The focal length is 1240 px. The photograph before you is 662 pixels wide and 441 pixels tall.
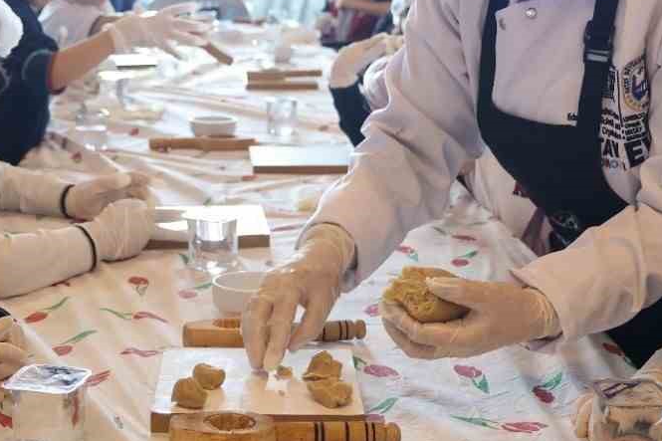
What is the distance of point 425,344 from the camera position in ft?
4.40

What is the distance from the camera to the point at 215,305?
171cm

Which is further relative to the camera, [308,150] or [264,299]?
[308,150]

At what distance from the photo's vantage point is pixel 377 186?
5.62 ft

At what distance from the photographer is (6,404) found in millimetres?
1373

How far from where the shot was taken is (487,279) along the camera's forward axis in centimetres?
194

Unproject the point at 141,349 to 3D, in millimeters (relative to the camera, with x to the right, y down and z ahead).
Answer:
(-243, 165, 1595)

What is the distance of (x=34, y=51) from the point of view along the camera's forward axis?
9.89 ft

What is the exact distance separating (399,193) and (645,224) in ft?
1.24

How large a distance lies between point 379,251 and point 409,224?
102 millimetres

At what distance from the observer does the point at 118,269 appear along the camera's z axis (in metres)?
1.95

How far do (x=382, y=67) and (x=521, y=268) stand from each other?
891 millimetres

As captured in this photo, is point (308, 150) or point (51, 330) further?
point (308, 150)

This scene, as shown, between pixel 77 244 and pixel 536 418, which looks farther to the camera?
pixel 77 244

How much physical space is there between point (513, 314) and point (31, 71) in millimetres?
1871

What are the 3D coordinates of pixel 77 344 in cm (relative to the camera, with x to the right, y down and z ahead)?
(-33, 16, 161)

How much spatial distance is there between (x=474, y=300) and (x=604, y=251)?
0.63 ft

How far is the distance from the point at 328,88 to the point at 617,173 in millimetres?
2290

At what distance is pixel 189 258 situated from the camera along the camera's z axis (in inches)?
76.8

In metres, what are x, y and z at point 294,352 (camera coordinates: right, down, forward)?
(-0.05, 0.16, 1.53)

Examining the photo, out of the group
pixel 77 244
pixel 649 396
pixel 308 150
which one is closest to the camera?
pixel 649 396

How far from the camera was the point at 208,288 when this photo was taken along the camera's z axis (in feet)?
6.08

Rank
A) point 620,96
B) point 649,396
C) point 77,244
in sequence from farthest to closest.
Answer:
point 77,244
point 620,96
point 649,396
